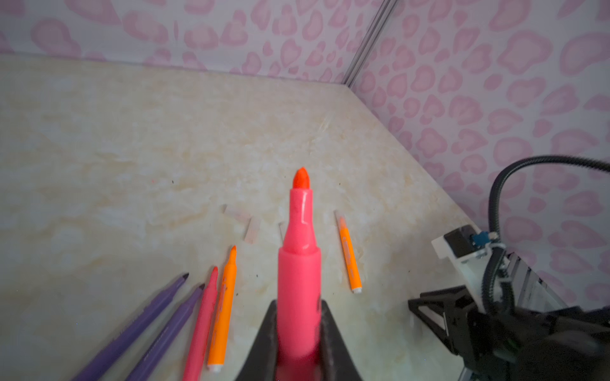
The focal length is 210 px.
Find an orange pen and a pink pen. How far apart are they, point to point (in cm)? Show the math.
Orange pen: at (344, 233), depth ≈ 36.7 cm
Pink pen: at (193, 367), depth ≈ 19.8 cm
Gap across the image ≈ 19.6 cm
Depth gap = 36.7 - 19.8 = 16.9 cm
Total distance = √(gap across the image² + depth gap²) = √(19.6² + 16.9²) = 25.9 cm
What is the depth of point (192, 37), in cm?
47.5
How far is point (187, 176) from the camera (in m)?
0.33
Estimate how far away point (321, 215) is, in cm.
38.5
